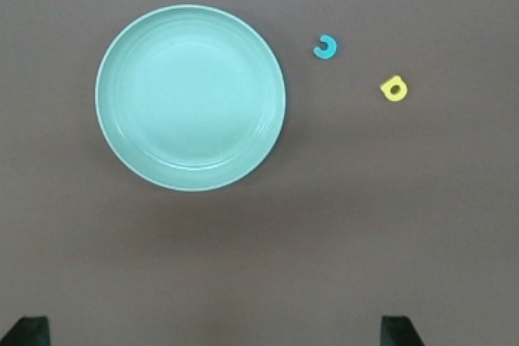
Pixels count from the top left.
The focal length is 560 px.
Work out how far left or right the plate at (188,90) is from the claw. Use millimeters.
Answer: Left: 59 millimetres
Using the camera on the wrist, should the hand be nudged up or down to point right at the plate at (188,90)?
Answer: Up
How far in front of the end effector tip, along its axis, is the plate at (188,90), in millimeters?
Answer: 441 millimetres
